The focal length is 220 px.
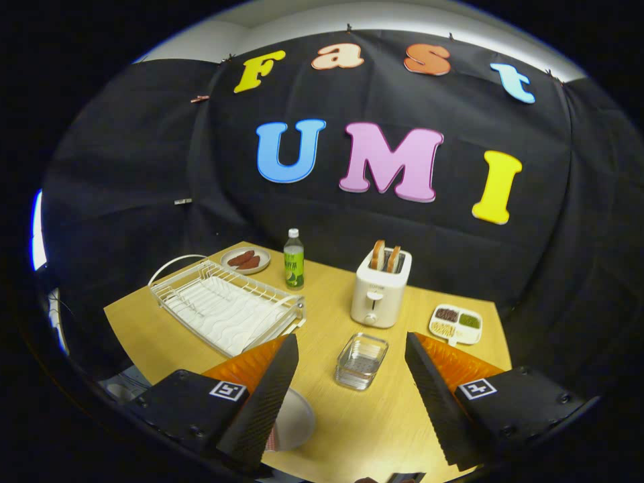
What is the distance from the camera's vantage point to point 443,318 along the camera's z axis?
48.0cm

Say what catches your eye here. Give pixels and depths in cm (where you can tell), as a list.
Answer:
- green-labelled bottle (294, 259): 63.8 cm
- divided snack tray (455, 324): 45.1 cm
- white toaster (380, 290): 46.1 cm
- clear glass container (361, 361)
- white wire dish rack (225, 305)
- wooden table (384, 423)

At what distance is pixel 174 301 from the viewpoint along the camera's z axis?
0.545 m

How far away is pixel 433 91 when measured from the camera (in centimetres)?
52.5

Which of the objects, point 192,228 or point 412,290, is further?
point 192,228

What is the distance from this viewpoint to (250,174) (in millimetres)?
934

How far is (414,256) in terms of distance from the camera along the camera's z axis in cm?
76.8

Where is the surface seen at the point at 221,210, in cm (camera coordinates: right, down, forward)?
(-54.0, -19.0, 107.2)

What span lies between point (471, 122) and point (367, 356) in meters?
0.862

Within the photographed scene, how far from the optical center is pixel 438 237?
711 millimetres

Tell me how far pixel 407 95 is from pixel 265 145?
616mm

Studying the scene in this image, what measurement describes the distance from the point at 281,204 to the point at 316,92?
572mm

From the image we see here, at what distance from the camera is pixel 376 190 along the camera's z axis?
742mm

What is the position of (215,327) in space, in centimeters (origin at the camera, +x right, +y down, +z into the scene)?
(-27.5, 23.6, 46.6)

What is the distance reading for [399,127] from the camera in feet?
2.069

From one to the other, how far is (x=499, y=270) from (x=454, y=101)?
762 millimetres

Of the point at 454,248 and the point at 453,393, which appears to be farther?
the point at 454,248

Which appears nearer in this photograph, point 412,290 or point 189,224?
point 412,290
